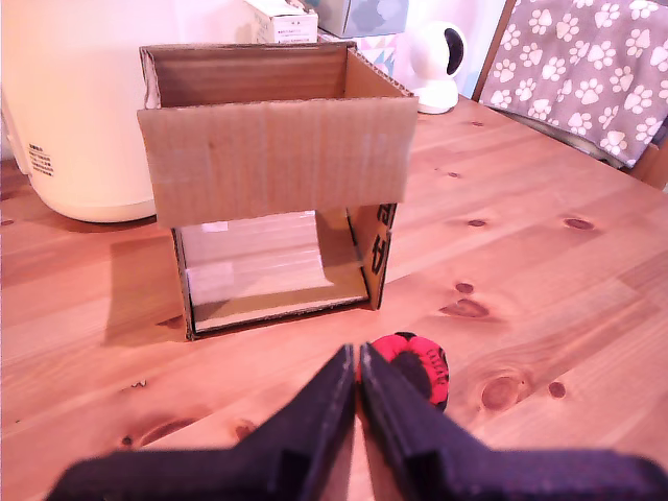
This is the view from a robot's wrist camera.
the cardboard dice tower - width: 145 millimetres.
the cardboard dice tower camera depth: 241 millimetres.
